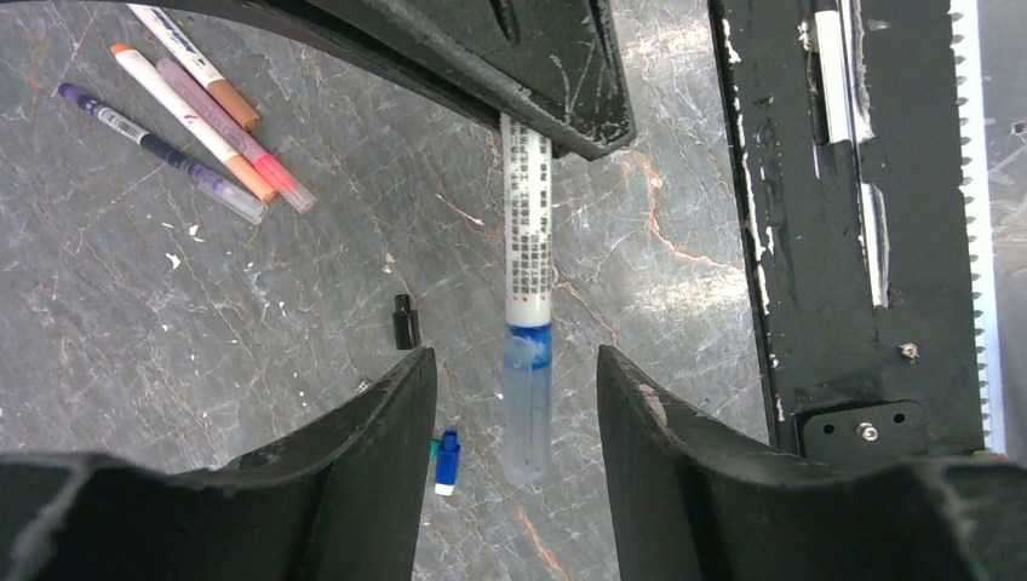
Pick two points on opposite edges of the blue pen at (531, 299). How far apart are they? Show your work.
True size ≈ 1.0 cm
Endpoints: (507, 299), (552, 299)
Size in pixels = 552 − 507 = 45 px
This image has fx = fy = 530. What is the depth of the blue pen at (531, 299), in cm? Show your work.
Distance from the camera = focal length × true size ÷ size in pixels = 530 × 1.0 ÷ 45 = 11.8 cm
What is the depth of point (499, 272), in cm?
31.9
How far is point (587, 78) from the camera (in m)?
0.109
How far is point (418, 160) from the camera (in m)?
0.311
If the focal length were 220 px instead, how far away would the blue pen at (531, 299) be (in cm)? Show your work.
Distance from the camera = focal length × true size ÷ size in pixels = 220 × 1.0 ÷ 45 = 4.9 cm
